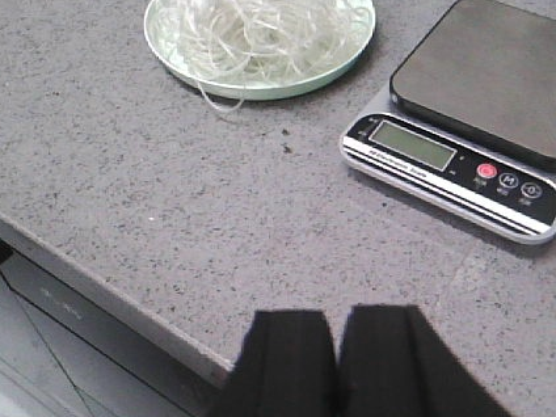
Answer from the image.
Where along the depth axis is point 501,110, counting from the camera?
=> 41.3 cm
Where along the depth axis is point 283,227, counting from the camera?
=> 40.3 cm
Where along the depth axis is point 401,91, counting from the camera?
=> 42.8 cm
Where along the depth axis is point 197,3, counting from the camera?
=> 45.8 cm
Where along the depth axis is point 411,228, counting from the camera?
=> 39.9 cm
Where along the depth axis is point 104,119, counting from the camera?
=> 47.2 cm
